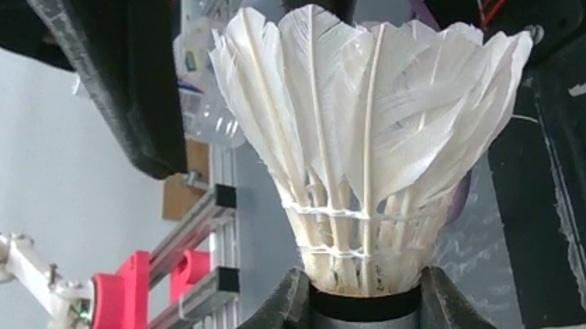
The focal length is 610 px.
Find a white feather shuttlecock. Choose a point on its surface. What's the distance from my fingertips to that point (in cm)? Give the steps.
Where the fingertips would meet: pixel (367, 277), depth ~ 15.0 cm
White feather shuttlecock: pixel (368, 106), depth ~ 11.3 cm
Ahead = object depth - fingertip depth = 11.3 - 15.0 = -3.7 cm
Right of the fingertips ~ 0.1 cm
Down from the fingertips ~ -3.5 cm
Straight-line distance = sqrt(ahead**2 + right**2 + down**2) = sqrt((-3.7)**2 + 0.1**2 + (-3.5)**2) = 5.1 cm
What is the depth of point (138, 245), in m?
2.657
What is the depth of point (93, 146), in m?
2.677
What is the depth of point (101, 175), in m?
2.663
